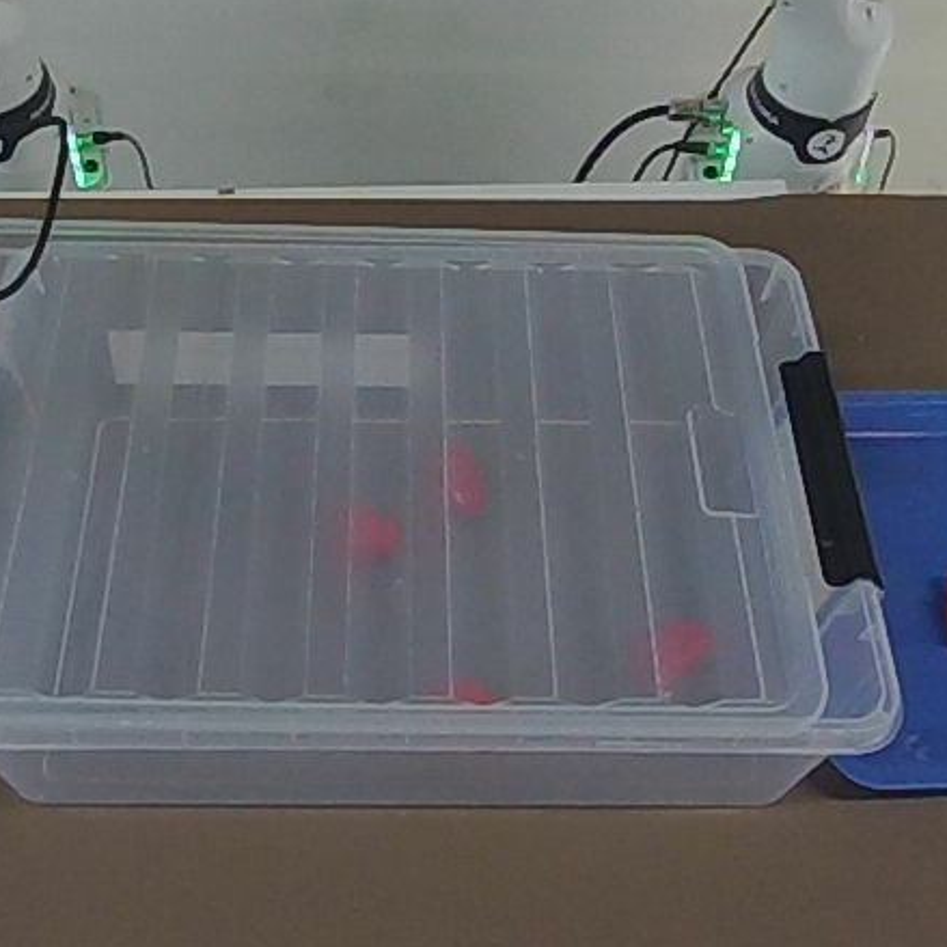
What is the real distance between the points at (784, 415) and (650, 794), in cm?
27.6
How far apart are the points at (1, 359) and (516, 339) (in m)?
0.354
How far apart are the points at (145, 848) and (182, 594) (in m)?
0.207
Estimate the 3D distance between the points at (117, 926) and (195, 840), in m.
0.073
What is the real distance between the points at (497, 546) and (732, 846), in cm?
27.6
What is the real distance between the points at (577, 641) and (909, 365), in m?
0.515
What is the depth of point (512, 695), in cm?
76.5
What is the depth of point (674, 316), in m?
0.943
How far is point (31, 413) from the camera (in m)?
0.878
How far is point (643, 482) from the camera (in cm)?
85.6
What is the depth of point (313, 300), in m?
0.936
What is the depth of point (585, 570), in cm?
81.0
